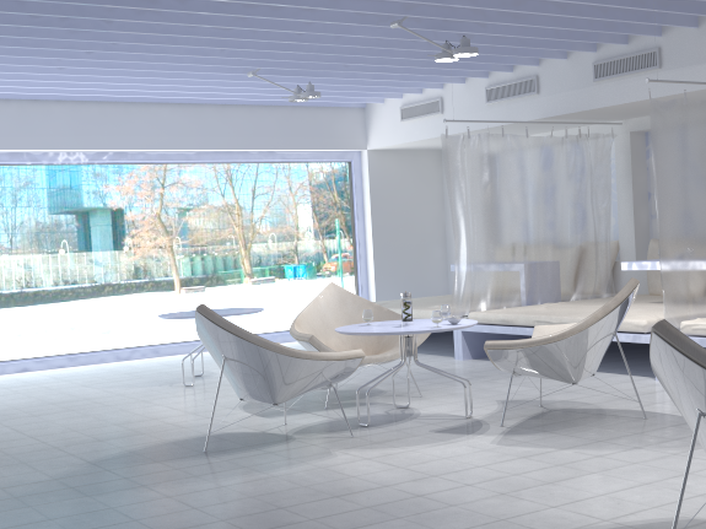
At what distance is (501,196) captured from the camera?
362 inches

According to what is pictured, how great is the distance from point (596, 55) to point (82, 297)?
20.3ft

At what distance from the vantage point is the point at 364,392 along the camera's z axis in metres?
7.41

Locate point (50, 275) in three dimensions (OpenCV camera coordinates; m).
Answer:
(-3.22, 0.12, 11.80)

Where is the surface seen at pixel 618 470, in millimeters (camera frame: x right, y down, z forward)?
(1130, 879, 4583)

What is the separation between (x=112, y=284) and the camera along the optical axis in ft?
39.9

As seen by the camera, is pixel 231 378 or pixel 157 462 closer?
pixel 157 462

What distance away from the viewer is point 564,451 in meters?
5.06

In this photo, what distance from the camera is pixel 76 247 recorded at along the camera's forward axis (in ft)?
39.2

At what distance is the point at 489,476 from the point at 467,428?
45.8 inches

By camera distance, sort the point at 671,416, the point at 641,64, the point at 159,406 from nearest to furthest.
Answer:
the point at 671,416 < the point at 159,406 < the point at 641,64

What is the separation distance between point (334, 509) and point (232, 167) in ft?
29.7

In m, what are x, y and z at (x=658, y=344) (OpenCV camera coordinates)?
(0.91, 0.24, 3.21)

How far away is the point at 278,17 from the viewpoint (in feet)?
22.6

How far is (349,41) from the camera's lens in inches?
314

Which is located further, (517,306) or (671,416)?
(517,306)

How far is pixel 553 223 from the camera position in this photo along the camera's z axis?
9480 mm

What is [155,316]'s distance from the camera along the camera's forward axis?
1241 centimetres

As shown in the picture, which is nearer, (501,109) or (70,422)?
(70,422)

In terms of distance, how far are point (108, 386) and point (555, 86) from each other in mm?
4443

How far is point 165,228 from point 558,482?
8.68m

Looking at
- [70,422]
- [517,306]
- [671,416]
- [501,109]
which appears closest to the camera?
[671,416]

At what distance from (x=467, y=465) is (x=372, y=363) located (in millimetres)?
2133
